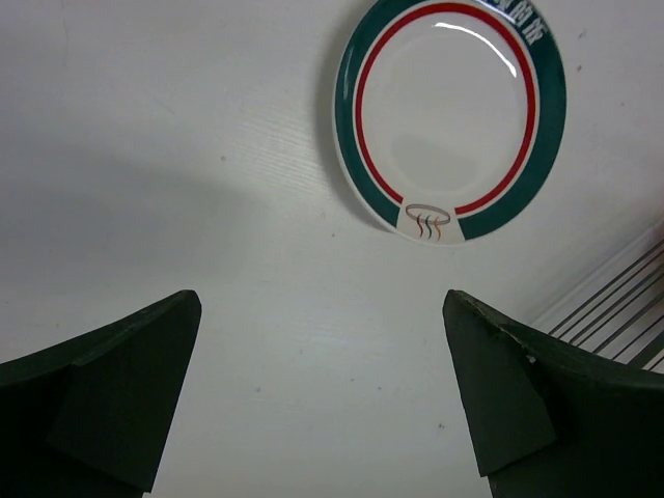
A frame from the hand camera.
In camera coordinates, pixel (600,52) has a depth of 14.1 in.
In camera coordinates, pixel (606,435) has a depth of 2.4 in.
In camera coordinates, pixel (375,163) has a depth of 11.7 in.
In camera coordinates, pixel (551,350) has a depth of 3.5 in.
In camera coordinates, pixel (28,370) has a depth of 3.0 in.
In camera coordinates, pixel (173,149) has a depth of 10.4 in.
